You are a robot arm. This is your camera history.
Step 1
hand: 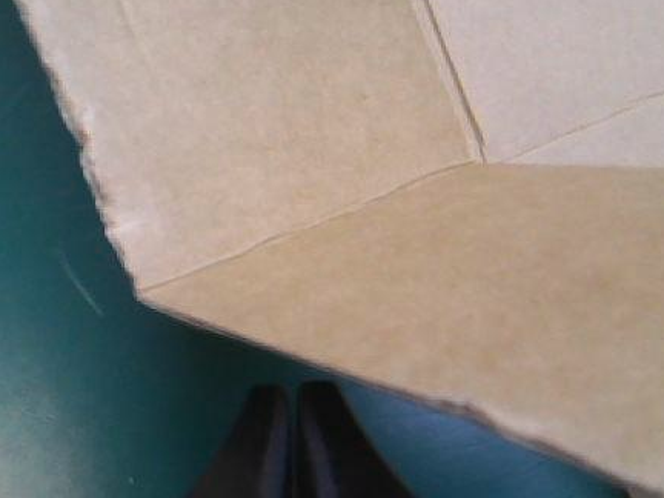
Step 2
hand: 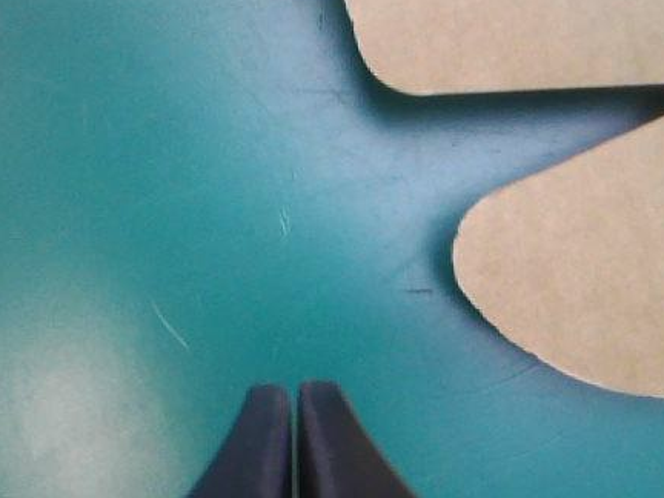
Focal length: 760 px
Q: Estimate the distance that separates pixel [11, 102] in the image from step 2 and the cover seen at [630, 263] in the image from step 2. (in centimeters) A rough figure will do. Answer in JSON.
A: {"estimate_cm": 21}
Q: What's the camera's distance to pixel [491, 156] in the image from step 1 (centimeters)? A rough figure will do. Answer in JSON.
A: {"estimate_cm": 19}
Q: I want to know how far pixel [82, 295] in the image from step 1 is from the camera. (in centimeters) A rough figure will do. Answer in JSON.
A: {"estimate_cm": 18}
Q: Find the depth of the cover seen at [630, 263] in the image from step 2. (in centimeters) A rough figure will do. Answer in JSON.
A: {"estimate_cm": 24}
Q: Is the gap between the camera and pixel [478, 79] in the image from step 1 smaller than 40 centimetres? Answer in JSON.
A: {"estimate": true}
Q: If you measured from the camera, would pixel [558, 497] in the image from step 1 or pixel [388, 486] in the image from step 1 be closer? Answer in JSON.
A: {"estimate": "pixel [388, 486] in the image from step 1"}
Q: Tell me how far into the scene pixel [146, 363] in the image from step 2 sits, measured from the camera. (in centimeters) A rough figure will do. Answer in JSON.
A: {"estimate_cm": 26}
